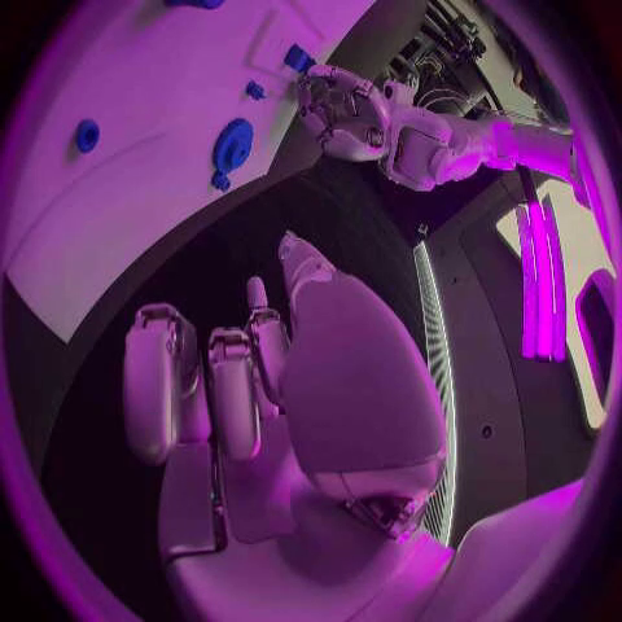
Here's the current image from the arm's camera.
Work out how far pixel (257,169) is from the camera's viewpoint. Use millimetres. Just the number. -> 280
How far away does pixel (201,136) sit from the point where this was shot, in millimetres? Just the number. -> 121
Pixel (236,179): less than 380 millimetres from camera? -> yes
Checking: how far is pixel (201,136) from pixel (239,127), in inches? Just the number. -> 1.9
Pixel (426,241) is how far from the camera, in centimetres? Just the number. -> 241.6
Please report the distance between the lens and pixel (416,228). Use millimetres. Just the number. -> 2433
